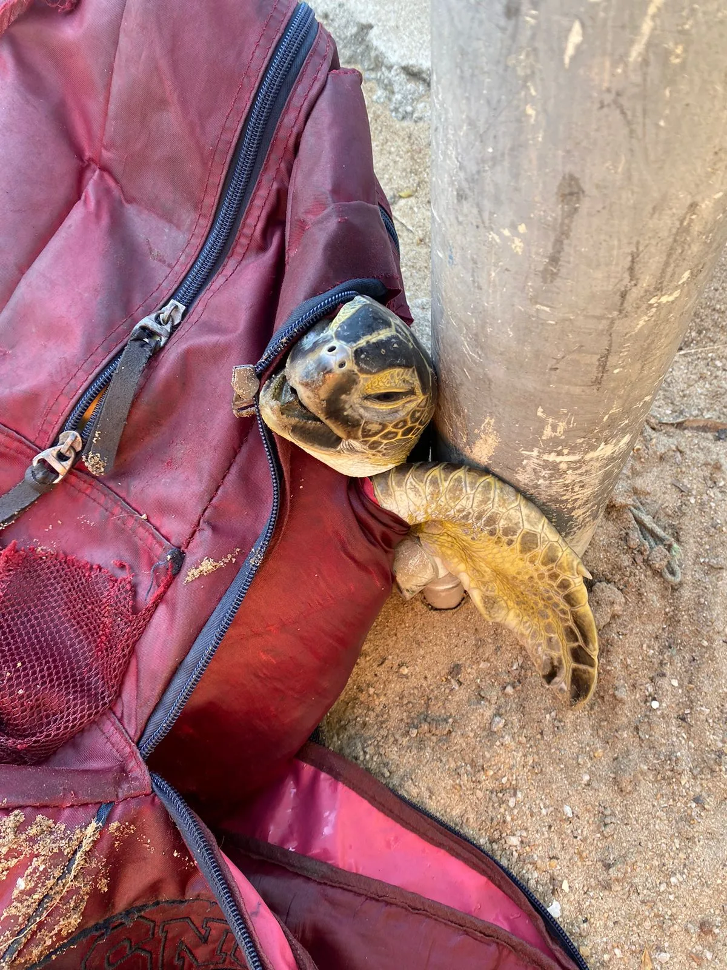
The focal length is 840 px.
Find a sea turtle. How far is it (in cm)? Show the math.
Pixel: (440, 502)
Endpoints: (303, 337), (594, 683)
Apparent span = √((594 − 303)² + (683 − 337)²) = 452 px
True span ≈ 24.0 cm
Distance from the camera = focal length × true span ÷ apparent span = 840 × 24.0 ÷ 452 = 44.6 cm
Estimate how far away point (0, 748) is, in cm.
42.3
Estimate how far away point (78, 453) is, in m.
0.465
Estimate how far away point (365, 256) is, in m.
0.428
